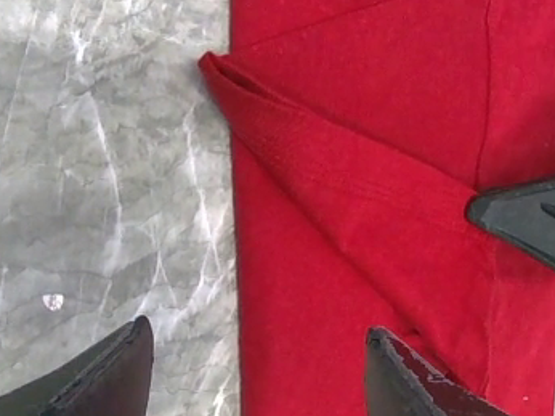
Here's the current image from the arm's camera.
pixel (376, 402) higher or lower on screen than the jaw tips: lower
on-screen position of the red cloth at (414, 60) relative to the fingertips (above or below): above
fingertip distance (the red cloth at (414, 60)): 19 cm
